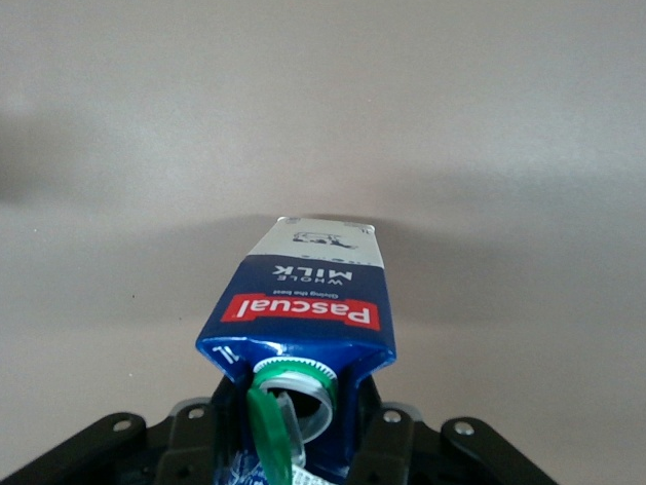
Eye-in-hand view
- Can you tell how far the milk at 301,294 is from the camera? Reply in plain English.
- The milk at 301,294 has a depth from the camera of 0.161 meters.
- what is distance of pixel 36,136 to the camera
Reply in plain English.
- Pixel 36,136 appears at a camera distance of 0.352 meters.
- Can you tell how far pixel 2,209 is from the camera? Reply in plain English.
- Seen from the camera, pixel 2,209 lies at a depth of 0.363 meters.
